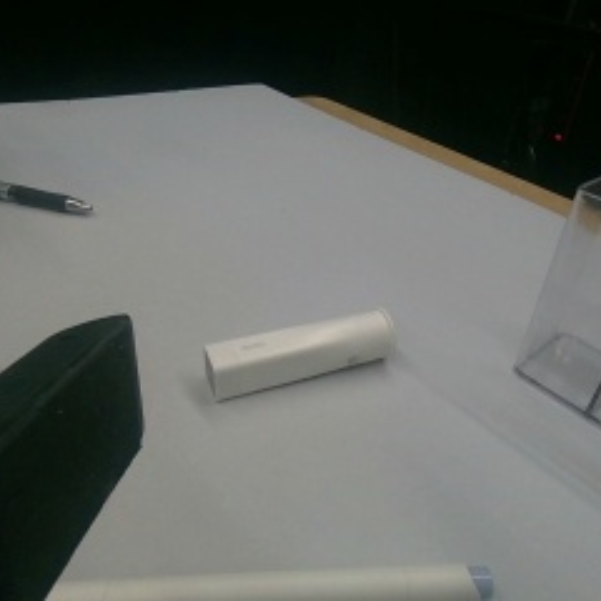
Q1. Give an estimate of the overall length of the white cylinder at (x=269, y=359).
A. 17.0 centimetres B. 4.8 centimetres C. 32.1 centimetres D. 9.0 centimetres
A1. D

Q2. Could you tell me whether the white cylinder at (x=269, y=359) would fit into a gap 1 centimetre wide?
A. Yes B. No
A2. B

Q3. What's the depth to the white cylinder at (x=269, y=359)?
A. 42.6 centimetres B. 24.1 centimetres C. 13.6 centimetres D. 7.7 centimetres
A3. B

